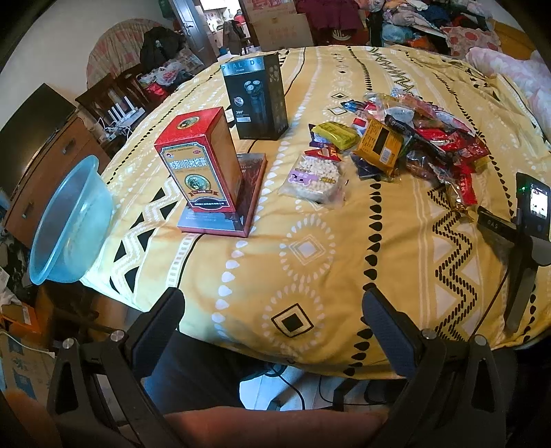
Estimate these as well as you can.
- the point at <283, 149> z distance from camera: 39.7 centimetres
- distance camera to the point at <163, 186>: 41.0 centimetres
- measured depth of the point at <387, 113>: 29.1 centimetres
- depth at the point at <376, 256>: 24.3 centimetres
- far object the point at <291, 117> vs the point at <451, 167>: The point at <291, 117>
